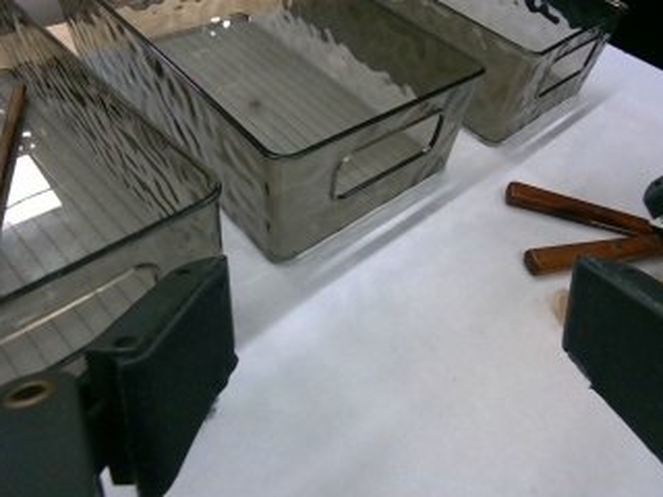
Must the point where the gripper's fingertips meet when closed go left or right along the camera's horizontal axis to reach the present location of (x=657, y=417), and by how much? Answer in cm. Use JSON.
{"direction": "right", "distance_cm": 3.7}

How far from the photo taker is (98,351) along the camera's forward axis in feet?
0.214

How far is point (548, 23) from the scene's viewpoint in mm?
395

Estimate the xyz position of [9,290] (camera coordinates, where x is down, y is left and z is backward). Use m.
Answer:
(0.020, 0.152, -0.223)

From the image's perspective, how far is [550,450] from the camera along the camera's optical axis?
196 millimetres

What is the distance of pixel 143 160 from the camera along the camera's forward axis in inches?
8.76

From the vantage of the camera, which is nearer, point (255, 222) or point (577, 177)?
point (255, 222)

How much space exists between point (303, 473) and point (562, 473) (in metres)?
0.114

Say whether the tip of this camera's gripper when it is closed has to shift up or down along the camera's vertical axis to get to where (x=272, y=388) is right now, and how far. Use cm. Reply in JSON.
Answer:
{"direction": "down", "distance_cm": 5.6}

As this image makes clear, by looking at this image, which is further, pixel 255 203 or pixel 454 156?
pixel 454 156

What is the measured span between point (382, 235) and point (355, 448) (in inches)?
4.88

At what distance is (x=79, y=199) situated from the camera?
0.262m

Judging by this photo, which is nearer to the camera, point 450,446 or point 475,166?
point 450,446

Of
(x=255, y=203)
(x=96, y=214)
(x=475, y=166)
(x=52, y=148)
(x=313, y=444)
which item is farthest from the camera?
(x=475, y=166)

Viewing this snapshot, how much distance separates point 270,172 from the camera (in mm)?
198

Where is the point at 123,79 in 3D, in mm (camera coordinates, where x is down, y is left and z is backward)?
(-107, 132, -295)

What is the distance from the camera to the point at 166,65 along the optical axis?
0.756 feet

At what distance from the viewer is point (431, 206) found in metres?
0.290

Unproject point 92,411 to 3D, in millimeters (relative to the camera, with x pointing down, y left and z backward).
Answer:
(23, 33, -65)

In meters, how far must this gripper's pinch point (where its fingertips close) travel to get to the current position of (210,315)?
0.049

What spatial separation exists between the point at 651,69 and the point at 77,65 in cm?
52.8

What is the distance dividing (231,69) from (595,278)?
343 mm

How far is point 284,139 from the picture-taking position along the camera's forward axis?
31.5cm

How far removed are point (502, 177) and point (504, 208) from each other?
32 millimetres

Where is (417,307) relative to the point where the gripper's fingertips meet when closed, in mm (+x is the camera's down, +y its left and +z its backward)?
(24, -28, -127)

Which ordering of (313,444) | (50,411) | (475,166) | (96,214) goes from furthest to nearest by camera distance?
(475,166) → (96,214) → (313,444) → (50,411)
